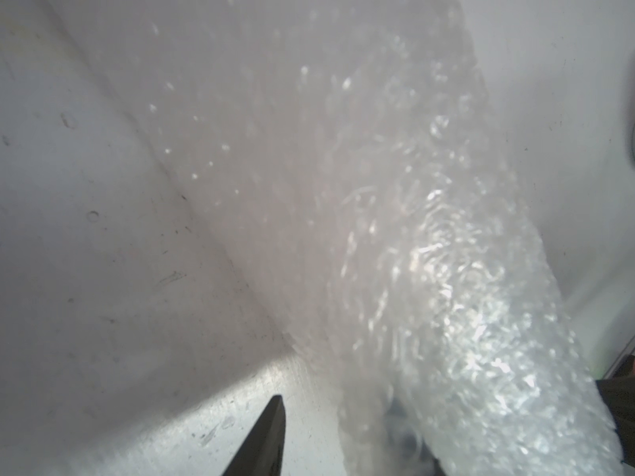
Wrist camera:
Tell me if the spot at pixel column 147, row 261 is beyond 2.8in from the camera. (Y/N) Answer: Y
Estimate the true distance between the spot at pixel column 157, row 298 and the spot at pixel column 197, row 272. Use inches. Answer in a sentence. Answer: The direct distance between the spot at pixel column 157, row 298 and the spot at pixel column 197, row 272 works out to 0.7in.
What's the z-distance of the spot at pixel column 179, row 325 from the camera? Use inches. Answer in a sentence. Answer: The camera sees the spot at pixel column 179, row 325 at a depth of 4.1in.
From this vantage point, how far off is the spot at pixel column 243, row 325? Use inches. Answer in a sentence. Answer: Along the camera's viewing axis, the spot at pixel column 243, row 325 is 4.7in out.
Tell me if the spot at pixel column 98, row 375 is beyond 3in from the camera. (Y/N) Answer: Y
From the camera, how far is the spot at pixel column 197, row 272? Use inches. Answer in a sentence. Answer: The spot at pixel column 197, row 272 sits 4.2in from the camera.
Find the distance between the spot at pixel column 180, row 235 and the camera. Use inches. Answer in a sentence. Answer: From the viewpoint of this photo, the spot at pixel column 180, row 235 is 4.1in away.
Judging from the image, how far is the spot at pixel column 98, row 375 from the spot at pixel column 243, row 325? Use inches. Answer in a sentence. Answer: The actual distance between the spot at pixel column 98, row 375 and the spot at pixel column 243, row 325 is close to 2.1in.
